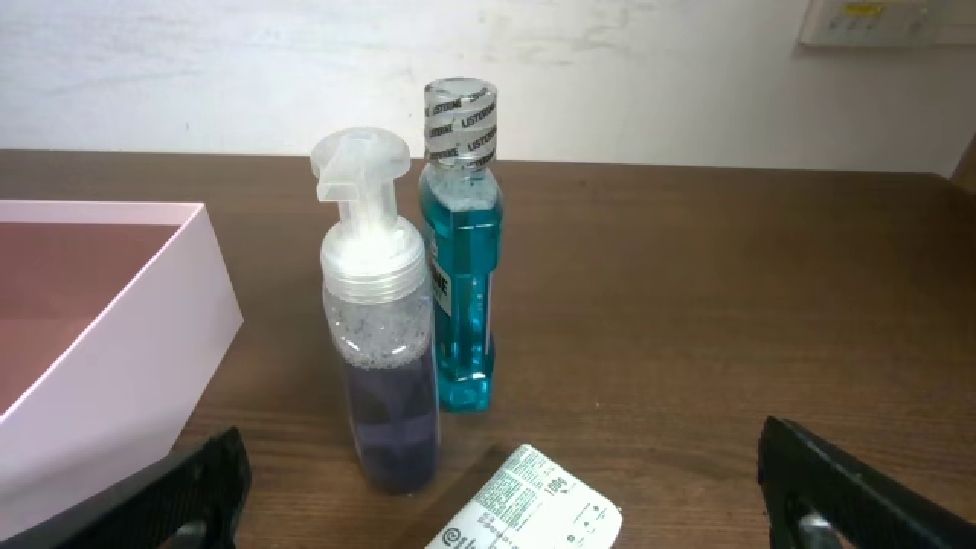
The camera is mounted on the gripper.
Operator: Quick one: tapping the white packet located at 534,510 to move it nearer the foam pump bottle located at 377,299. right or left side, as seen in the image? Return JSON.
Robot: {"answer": "right"}
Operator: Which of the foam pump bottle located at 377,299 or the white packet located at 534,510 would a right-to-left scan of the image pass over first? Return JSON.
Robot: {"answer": "the white packet"}
